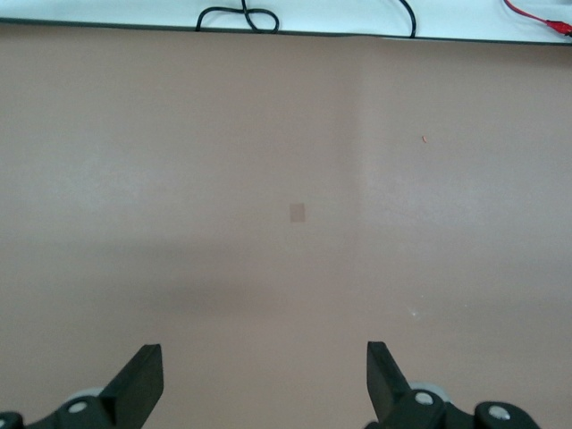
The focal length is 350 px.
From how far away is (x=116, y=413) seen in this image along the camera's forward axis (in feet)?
0.368

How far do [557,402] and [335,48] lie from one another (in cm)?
65.6

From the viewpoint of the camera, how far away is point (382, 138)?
1.778 ft

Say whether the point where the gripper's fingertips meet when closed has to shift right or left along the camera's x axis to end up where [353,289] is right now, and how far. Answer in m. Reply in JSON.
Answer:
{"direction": "right", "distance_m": 0.113}

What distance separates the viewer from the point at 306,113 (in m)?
0.545

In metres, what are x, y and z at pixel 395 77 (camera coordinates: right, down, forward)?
(0.167, -0.220, 0.538)

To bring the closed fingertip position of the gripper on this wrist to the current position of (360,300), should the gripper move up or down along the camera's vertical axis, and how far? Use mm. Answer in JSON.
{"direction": "down", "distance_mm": 69}

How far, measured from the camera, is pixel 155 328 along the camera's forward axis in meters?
0.562

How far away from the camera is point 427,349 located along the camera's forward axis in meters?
0.548

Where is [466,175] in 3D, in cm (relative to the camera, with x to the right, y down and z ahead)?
(27.7, -6.7, 53.9)

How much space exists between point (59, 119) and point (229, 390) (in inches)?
20.45

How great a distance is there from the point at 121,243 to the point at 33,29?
371 mm

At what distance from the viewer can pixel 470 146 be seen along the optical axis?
53.7 centimetres

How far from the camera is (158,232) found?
0.558m

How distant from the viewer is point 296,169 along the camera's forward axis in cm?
54.8

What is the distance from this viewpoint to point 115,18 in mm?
547

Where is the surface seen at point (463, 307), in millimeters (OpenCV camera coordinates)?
(276, 140, 544)

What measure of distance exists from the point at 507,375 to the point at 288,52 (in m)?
0.618

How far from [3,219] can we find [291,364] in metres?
0.528

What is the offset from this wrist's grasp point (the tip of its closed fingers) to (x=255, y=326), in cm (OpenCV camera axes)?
(-4.4, 11.2, 39.2)

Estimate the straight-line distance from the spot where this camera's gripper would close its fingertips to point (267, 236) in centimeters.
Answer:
39.0

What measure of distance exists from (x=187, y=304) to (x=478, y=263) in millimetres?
468
